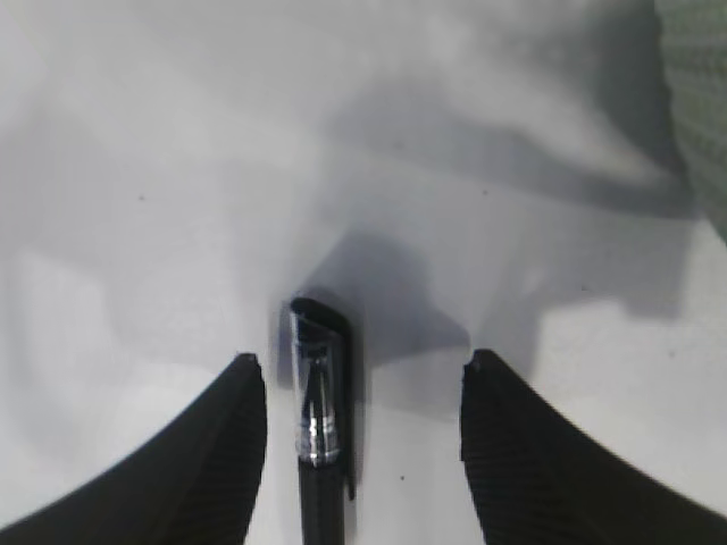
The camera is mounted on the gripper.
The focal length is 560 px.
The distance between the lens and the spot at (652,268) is 11.2 centimetres.
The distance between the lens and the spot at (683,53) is 9.5 centimetres.
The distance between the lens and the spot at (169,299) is 12.9 centimetres.
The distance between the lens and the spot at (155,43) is 11.3 centimetres.
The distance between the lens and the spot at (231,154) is 11.7 centimetres.
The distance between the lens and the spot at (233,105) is 11.4 centimetres.
